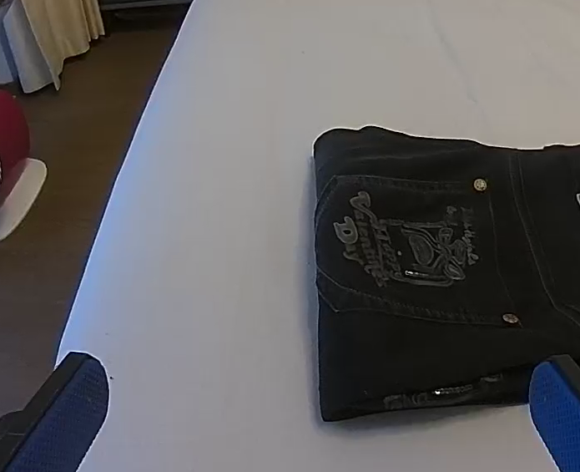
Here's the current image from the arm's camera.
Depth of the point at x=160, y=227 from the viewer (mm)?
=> About 445 mm.
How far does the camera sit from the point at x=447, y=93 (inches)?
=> About 22.9 in.
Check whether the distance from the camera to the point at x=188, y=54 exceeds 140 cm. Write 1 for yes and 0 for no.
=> 0
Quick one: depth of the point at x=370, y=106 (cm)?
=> About 56.6 cm.
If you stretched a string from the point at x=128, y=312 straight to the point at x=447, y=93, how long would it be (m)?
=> About 0.437 m.
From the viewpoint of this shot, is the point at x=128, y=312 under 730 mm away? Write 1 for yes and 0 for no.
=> 1
